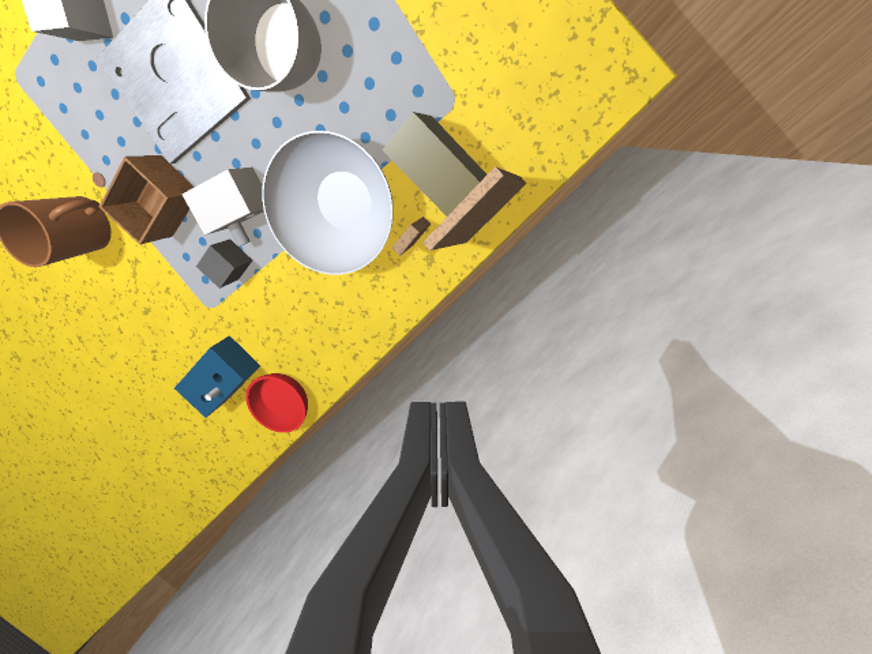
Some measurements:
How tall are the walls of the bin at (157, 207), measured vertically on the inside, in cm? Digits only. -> 5.1
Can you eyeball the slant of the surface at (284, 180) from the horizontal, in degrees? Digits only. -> 53
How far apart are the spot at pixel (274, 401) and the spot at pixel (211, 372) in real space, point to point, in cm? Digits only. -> 9.6
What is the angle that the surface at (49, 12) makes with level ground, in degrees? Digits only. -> 0
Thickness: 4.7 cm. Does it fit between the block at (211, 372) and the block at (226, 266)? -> yep
